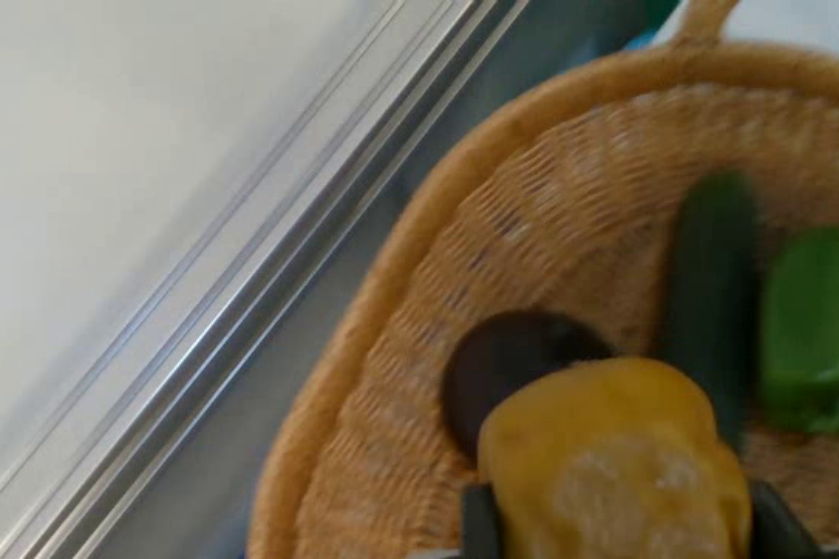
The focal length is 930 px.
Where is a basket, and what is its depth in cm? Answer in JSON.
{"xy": [363, 464], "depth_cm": 42.6}
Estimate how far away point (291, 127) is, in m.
0.586
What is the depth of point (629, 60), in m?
0.420
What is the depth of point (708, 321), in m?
0.389
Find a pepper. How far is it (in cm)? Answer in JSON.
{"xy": [625, 510], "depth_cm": 16.0}
